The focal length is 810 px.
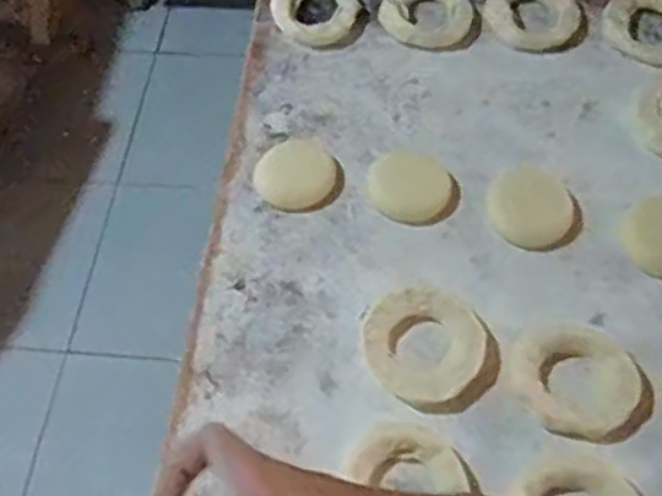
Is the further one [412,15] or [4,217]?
[4,217]

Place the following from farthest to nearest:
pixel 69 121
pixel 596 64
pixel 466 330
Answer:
1. pixel 69 121
2. pixel 596 64
3. pixel 466 330

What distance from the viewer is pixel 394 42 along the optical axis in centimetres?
70.6

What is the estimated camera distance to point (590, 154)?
645mm

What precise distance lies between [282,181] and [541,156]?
0.679 feet

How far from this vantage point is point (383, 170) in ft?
2.097

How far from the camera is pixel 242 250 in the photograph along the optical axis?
61.7cm

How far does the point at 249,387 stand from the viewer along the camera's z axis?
56.3cm

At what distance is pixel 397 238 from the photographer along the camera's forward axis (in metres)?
0.613

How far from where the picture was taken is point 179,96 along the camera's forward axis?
6.355 ft

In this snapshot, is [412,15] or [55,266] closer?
[412,15]

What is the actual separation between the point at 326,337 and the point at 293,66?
255 mm

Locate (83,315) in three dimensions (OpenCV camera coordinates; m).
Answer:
(-0.505, 0.135, 1.672)

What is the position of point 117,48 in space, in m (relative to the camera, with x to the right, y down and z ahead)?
(-0.544, -0.509, 2.017)

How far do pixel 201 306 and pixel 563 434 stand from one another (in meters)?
0.262

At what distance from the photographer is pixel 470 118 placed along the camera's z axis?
66.7 cm

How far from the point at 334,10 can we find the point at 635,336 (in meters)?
0.388

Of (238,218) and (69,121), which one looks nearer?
(238,218)

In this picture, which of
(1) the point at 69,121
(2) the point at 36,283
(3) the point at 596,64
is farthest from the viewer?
(1) the point at 69,121

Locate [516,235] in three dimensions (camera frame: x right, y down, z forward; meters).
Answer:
(0.138, -0.010, 0.609)

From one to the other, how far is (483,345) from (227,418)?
0.588 feet

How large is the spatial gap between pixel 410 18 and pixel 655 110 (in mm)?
224

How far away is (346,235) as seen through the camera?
621 millimetres
